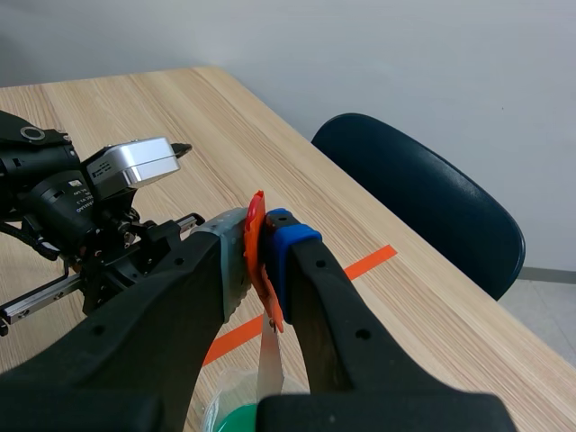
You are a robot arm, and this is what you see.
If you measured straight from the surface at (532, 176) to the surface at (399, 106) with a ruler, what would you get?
0.55 m.

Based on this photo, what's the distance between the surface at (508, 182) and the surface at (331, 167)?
0.81 m.

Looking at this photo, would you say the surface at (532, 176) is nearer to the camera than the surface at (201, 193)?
No.

